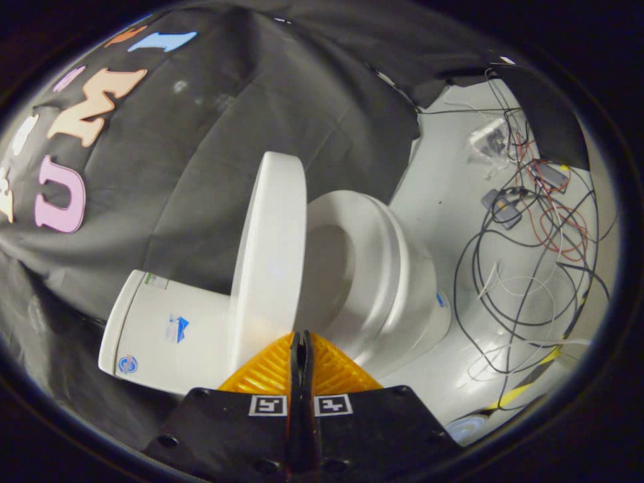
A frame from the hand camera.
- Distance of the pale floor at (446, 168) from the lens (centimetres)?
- 60 cm
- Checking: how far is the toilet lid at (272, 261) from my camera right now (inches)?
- 5 in
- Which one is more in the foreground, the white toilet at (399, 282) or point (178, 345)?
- the white toilet at (399, 282)
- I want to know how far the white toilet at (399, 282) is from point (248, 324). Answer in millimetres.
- 139 mm
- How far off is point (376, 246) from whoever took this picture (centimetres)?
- 22 cm
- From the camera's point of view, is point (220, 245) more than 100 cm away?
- nope
